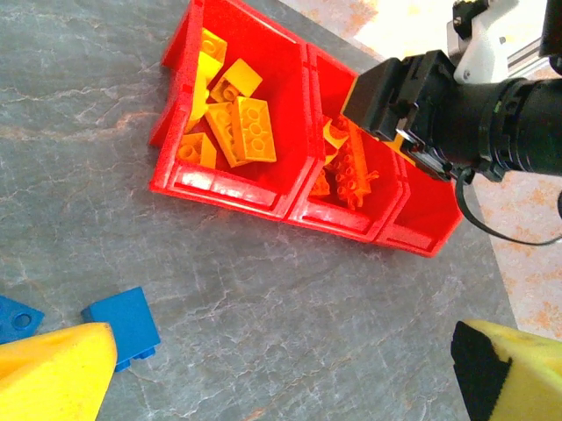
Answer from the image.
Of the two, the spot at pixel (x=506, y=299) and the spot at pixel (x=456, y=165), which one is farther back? the spot at pixel (x=506, y=299)
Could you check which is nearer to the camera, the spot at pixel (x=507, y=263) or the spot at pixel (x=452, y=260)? the spot at pixel (x=452, y=260)
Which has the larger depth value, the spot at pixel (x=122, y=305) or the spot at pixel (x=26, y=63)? the spot at pixel (x=26, y=63)
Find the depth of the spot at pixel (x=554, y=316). about 59.0 centimeters
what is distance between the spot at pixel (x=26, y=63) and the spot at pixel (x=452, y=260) about 56.8 centimeters
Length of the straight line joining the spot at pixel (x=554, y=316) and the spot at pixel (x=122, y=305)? about 69.9 centimeters
